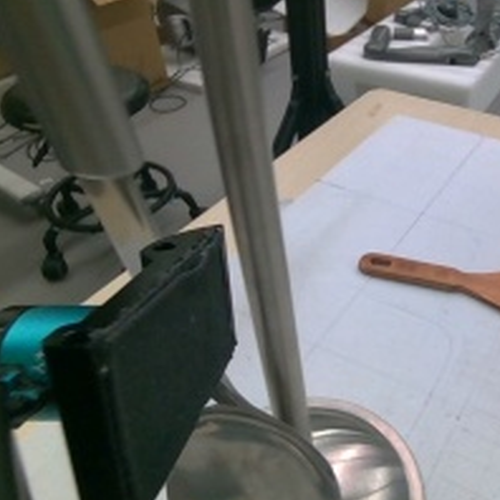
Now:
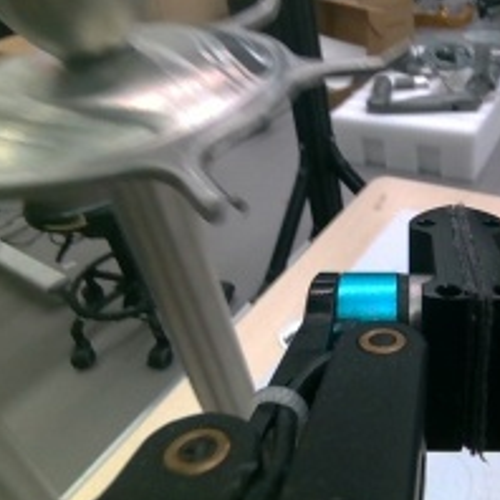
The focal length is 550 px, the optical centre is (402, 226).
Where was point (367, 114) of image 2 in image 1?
[363, 59]
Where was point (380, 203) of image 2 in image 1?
[374, 111]
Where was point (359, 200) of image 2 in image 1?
[351, 109]
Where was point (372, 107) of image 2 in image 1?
[369, 52]
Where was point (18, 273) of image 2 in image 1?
out of view
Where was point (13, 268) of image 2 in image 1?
out of view
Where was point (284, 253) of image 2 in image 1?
hidden
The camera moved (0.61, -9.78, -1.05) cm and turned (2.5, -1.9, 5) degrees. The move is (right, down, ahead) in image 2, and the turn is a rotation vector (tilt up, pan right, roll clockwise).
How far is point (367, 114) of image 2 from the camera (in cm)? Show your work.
Same point in image 1: (363, 59)
Lens distortion: small
With the camera's turn undone = (363, 59) rotated by (-2.5, 1.9, -5) degrees = (368, 88)
Disparity in y = 88 − 114 = -26 px
Pixels from centre = 88 − 226 = -138 px
Depth = (focal length × move down − pixels from centre × move ahead) / disparity = (550 × (-9.78) − (-138) × (-1.05)) / (-26) = (-5379 − 144.9) / (-26) = -5523.9 / (-26) = 212.5 cm
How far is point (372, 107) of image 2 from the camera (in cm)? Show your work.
Same point in image 1: (369, 52)
Lens distortion: small
With the camera's turn undone = (369, 52) rotated by (-2.5, 1.9, -5) degrees = (374, 81)
Disparity in y = 81 − 107 = -26 px
Pixels from centre = 81 − 226 = -145 px
Depth = (focal length × move down − pixels from centre × move ahead) / disparity = (550 × (-9.78) − (-145) × (-1.05)) / (-26) = (-5379 − 152.25) / (-26) = -5531.25 / (-26) = 212.7 cm
